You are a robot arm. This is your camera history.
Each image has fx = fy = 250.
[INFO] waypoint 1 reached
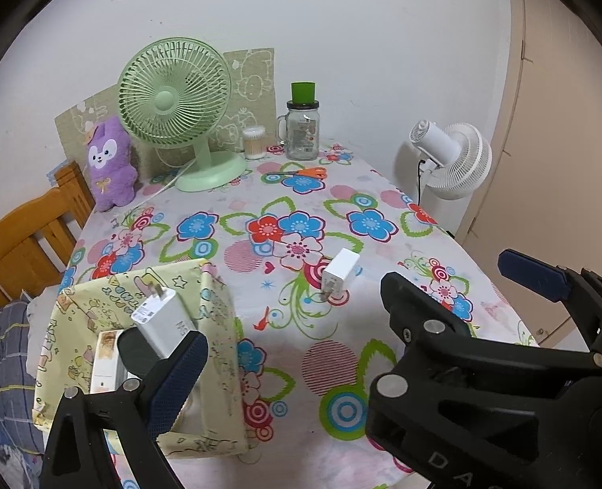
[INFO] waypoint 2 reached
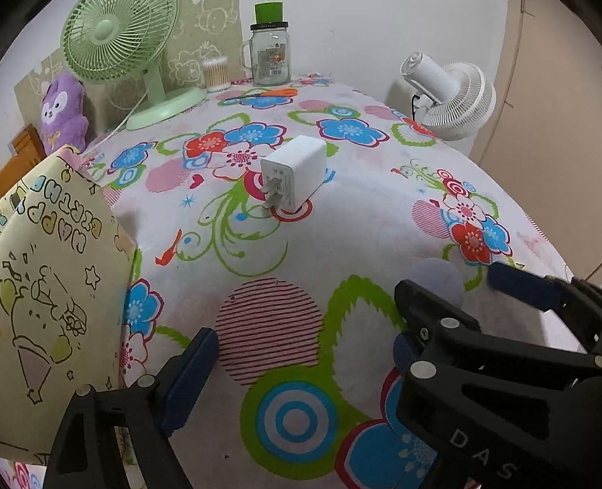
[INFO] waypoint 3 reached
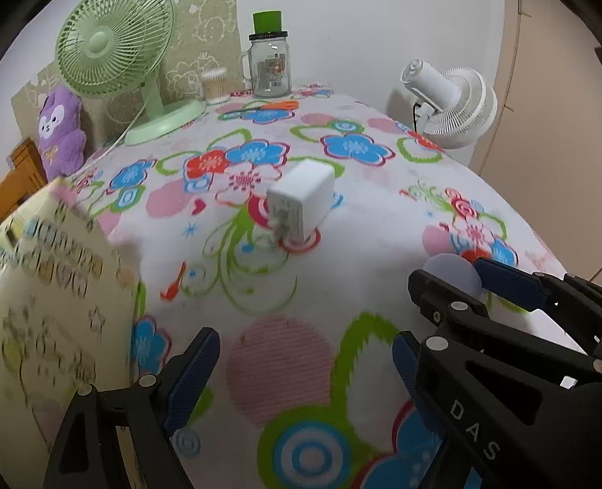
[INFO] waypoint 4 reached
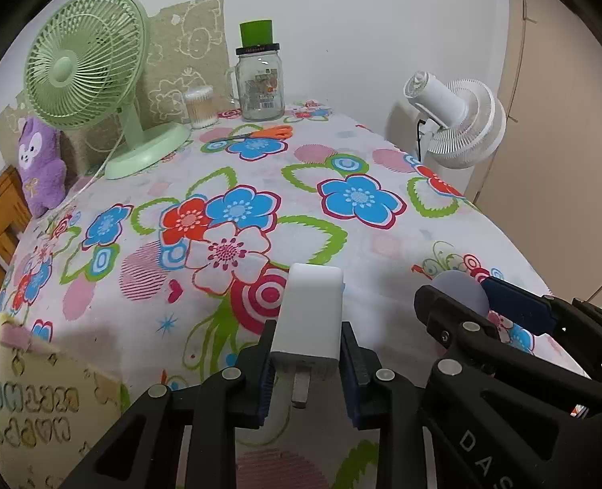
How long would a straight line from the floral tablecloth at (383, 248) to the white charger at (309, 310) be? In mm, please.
The estimated distance from the white charger at (309, 310) to the floral tablecloth at (383, 248) is 107 mm.

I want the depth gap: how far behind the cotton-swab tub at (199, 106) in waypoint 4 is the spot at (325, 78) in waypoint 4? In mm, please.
Along the optical axis, the spot at (325, 78) in waypoint 4 lies beyond the cotton-swab tub at (199, 106) in waypoint 4 by 125 mm.

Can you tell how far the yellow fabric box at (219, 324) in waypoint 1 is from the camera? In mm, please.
The depth at the yellow fabric box at (219, 324) in waypoint 1 is 179 mm.

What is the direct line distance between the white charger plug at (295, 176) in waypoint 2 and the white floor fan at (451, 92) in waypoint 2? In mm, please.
The distance separating the white charger plug at (295, 176) in waypoint 2 and the white floor fan at (451, 92) in waypoint 2 is roughly 661 mm.

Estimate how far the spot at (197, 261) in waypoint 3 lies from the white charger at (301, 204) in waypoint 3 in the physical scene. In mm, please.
The real-world distance between the white charger at (301, 204) in waypoint 3 and the spot at (197, 261) in waypoint 3 is approximately 83 mm.

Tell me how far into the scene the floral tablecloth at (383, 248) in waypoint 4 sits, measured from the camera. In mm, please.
Looking through the camera, the floral tablecloth at (383, 248) in waypoint 4 is about 183 mm away.

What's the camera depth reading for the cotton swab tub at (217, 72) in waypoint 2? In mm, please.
In camera coordinates, the cotton swab tub at (217, 72) in waypoint 2 has a depth of 402 mm.

